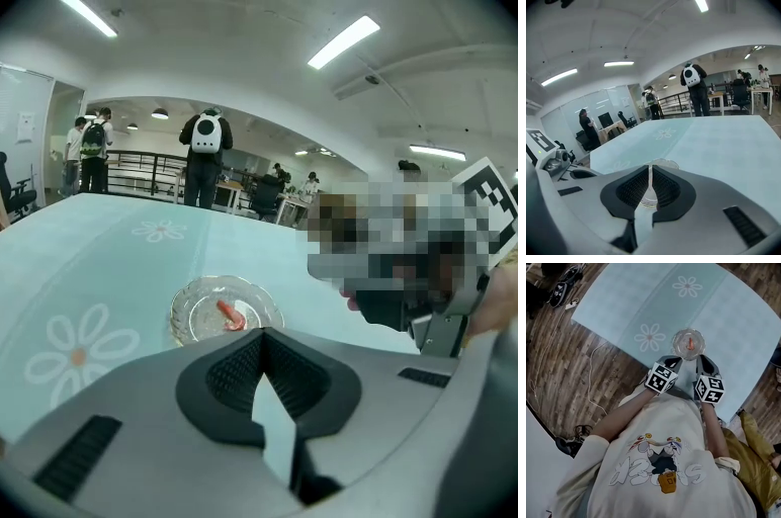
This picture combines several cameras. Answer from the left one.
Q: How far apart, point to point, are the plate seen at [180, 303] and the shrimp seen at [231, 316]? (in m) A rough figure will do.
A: 0.08 meters.
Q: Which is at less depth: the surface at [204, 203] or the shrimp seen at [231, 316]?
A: The shrimp seen at [231, 316].
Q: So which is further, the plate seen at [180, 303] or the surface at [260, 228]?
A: The surface at [260, 228].
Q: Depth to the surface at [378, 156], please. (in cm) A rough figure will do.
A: 304 centimeters.
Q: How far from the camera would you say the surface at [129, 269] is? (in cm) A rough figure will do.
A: 23 centimeters.
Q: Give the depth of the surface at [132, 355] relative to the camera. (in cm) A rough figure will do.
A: 13 centimeters.
